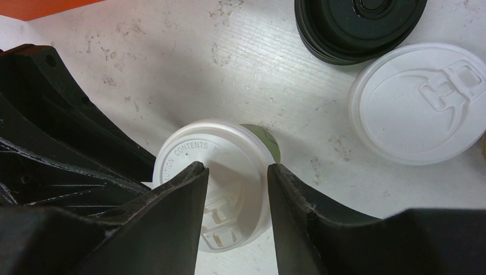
<question>Suppose the image is a map with north at the top. Is the black lid at 351,30 north of the white lid at 417,98?
a) yes b) no</question>
<answer>a</answer>
<question>Suppose the image is cut in two down the middle and only the right piece is saved. Is the white lid at 417,98 in the saved piece?
a) yes b) no</question>
<answer>a</answer>
<question>If a gradient fades the image to black at its top edge, which of the black lid at 351,30 or the white lid at 417,98 would be dimmed more?
a) the black lid b) the white lid</question>
<answer>a</answer>
